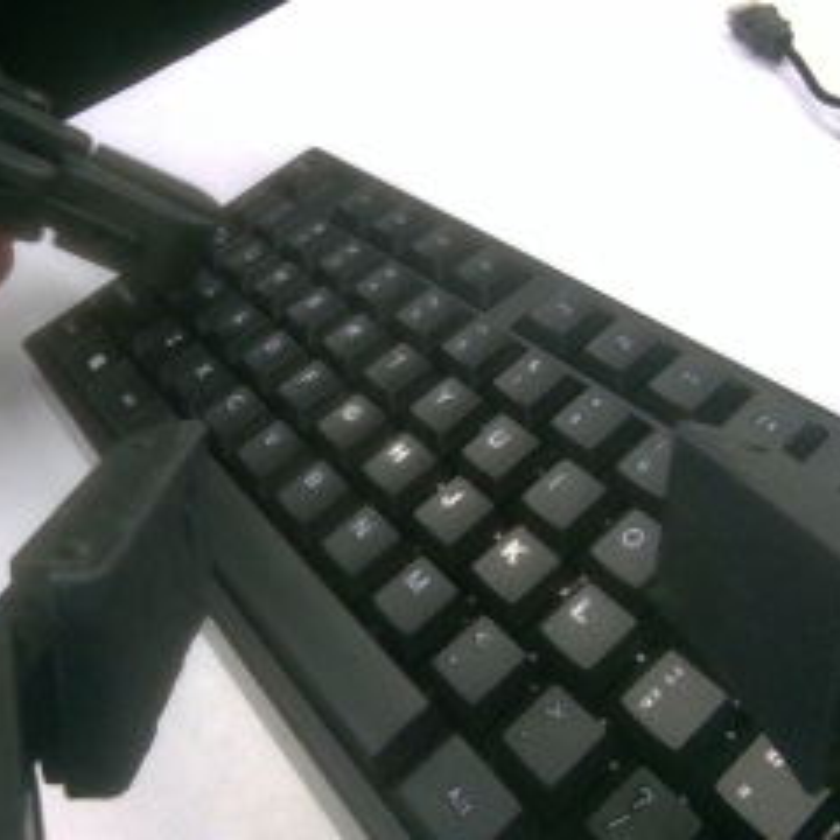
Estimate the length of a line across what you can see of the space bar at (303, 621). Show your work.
Physical size ≈ 1.7 cm
Edges: (270, 650), (334, 596)
Size in pixels = sqrt((334 - 270)^2 + (650 - 596)^2) = 84 px
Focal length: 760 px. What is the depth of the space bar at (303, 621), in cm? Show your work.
Depth = focal length * physical size / size in pixels = 760 * 1.7 / 84 = 15.4 cm
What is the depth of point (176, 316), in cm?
23.8
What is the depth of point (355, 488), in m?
0.184
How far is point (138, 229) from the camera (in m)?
0.210
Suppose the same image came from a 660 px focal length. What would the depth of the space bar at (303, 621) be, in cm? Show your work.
Depth = focal length * physical size / size in pixels = 660 * 1.7 / 84 = 13.4 cm
